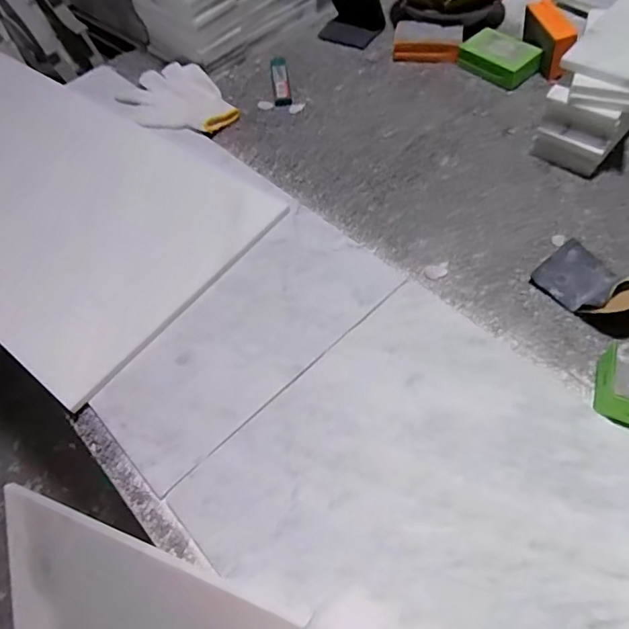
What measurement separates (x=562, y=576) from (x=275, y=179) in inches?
19.75

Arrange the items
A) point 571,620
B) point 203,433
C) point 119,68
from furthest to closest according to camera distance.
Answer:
point 119,68 > point 203,433 > point 571,620

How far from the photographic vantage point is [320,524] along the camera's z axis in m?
0.391

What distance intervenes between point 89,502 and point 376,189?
1130mm

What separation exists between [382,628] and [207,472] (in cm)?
19.8

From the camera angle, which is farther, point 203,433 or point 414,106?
point 414,106

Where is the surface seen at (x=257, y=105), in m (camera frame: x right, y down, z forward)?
(-0.082, -0.303, 0.730)

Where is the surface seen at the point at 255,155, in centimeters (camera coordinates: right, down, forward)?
(-7.9, -21.1, 66.7)

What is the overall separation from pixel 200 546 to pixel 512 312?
1.157 feet

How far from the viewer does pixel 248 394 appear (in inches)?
17.92

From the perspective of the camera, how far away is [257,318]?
1.649 feet

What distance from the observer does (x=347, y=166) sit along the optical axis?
638mm

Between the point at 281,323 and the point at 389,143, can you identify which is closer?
the point at 281,323

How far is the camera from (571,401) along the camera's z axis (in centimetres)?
43.2

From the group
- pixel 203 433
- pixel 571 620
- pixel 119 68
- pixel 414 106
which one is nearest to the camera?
pixel 571 620

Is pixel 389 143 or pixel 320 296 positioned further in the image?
pixel 389 143

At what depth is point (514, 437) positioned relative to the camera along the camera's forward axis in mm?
412

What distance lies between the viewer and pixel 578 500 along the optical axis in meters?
0.384

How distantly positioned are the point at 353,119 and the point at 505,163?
215 mm

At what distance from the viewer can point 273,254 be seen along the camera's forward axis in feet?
1.796

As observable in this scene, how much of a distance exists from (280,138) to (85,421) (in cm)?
43.6

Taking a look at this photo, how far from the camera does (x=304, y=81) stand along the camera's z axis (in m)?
0.756

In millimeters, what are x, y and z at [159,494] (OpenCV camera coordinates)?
(-129, 150, 418)
